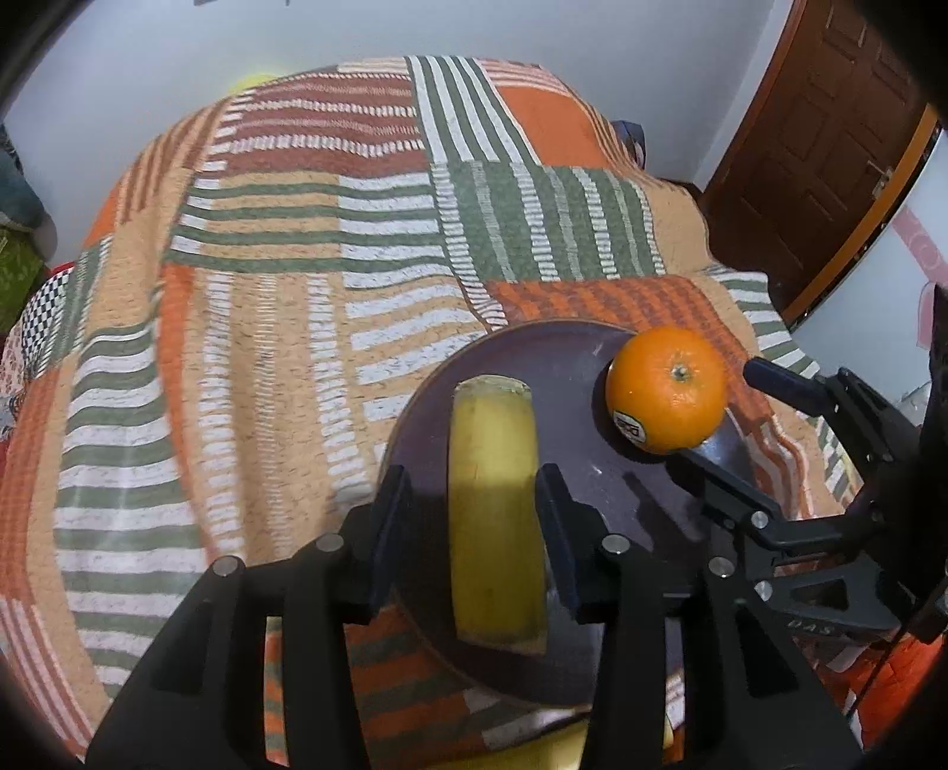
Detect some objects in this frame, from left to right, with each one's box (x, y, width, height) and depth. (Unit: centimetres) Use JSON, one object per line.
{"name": "dark round plate", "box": [386, 319, 366, 388], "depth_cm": 18.2}
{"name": "yellow object", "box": [448, 375, 98, 279], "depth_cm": 11.8}
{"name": "orange fruit", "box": [606, 326, 121, 128], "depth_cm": 14.3}

